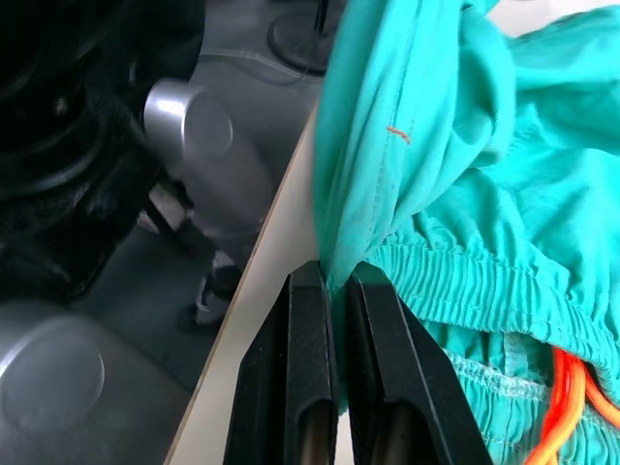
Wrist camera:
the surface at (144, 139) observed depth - 33.8 centimetres
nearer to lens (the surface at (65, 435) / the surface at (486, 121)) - the surface at (486, 121)
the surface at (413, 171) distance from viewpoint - 10.4 centimetres
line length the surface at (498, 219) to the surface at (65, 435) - 26.5 centimetres
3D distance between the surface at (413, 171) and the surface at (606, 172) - 10.4 centimetres
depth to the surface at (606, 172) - 15.2 centimetres
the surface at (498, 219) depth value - 11.9 centimetres
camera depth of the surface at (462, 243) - 11.4 centimetres
